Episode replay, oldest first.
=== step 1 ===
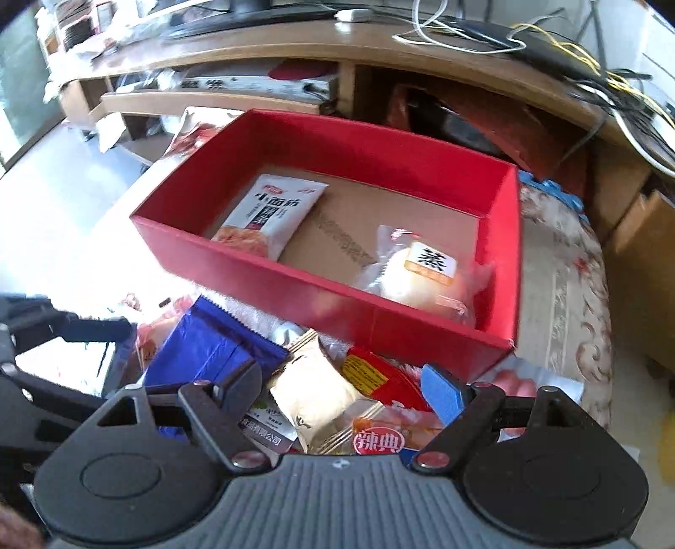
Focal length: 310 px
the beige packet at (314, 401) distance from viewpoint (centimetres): 17.5
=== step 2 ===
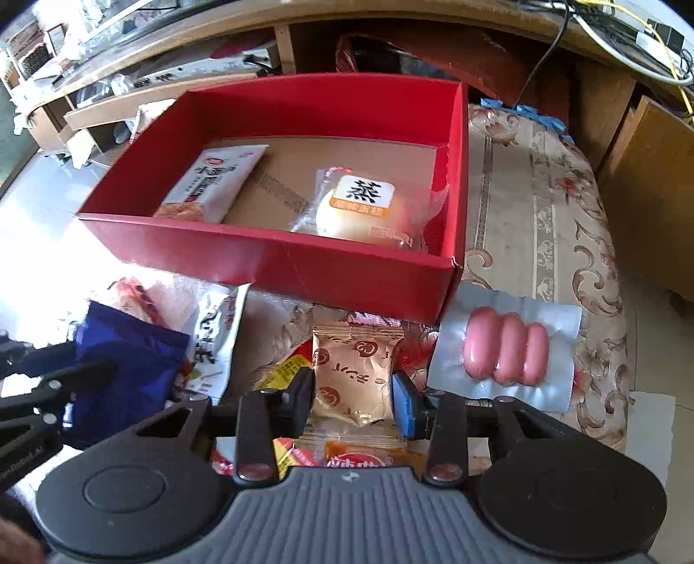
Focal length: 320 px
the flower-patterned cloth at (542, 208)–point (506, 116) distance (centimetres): 11.8
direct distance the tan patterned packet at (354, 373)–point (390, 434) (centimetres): 3.1
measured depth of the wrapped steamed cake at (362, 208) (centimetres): 18.0
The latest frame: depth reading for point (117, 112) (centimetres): 41.6
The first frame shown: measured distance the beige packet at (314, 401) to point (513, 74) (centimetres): 37.4
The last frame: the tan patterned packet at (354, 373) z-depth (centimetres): 13.7
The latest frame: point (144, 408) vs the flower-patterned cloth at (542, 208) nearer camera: point (144, 408)
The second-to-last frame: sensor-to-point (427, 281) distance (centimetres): 20.0
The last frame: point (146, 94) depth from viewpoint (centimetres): 35.7
